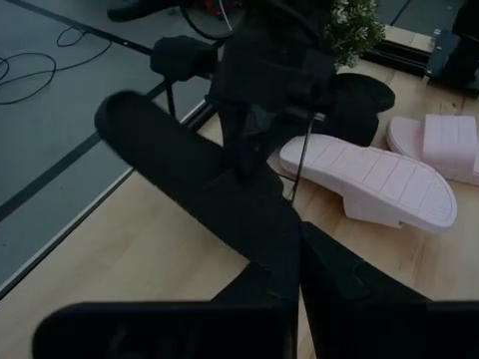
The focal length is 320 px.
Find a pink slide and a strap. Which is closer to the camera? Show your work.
Pink slide: at (391, 187), depth ≈ 40.5 cm
Strap: at (449, 150), depth ≈ 47.5 cm
Compare the depths: 40.5 < 47.5
Closer: pink slide
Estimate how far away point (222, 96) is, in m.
0.260
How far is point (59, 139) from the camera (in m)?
1.704
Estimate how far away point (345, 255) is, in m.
0.077
